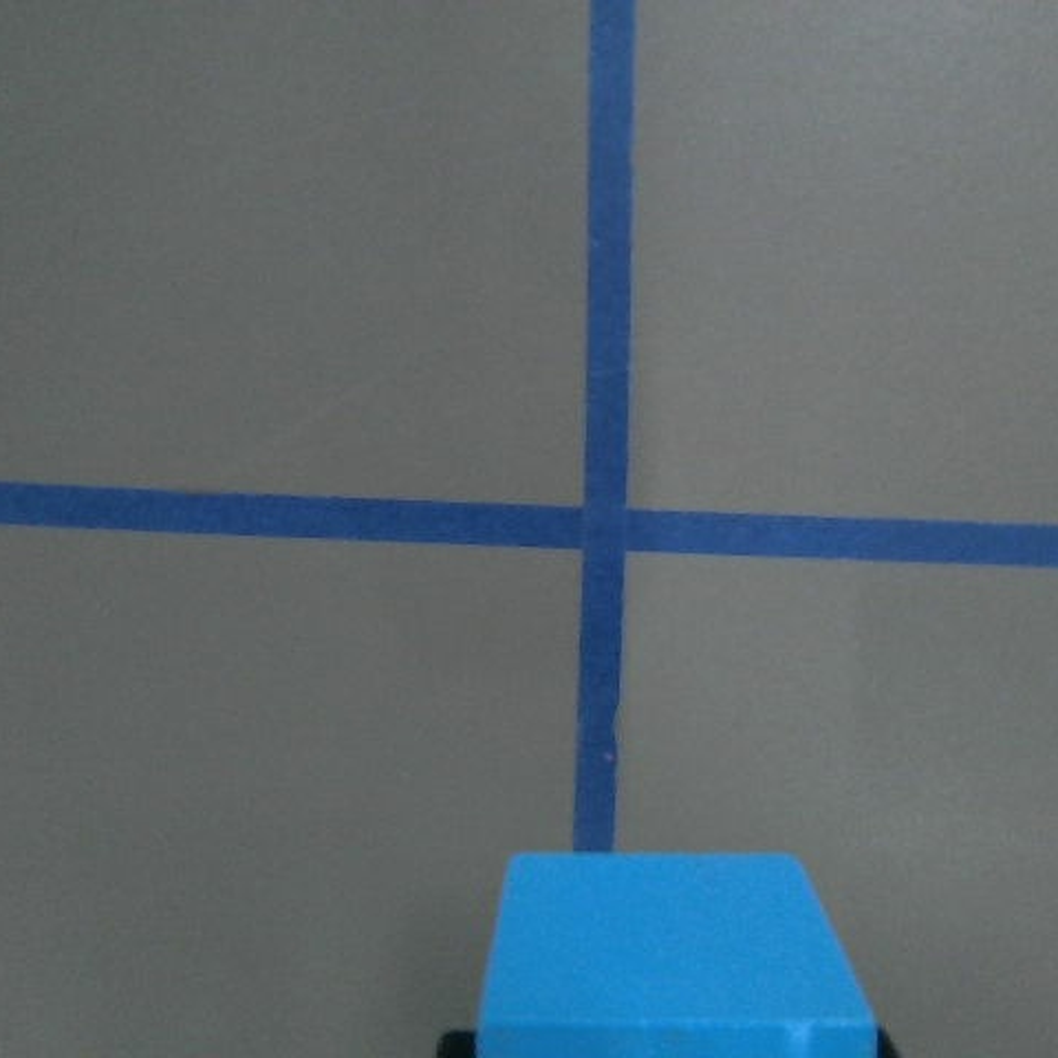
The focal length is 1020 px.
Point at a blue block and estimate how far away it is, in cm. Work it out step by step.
Location: (629, 953)
Edge pixels: (490, 955), (845, 955)
Apparent size = 845 − 490 = 355 px
Actual size ≈ 4.8 cm
Depth = focal length × actual size ÷ apparent size = 1020 × 4.8 ÷ 355 = 13.8 cm
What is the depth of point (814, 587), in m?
0.235
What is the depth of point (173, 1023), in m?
0.247
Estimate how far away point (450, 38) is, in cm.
22.5
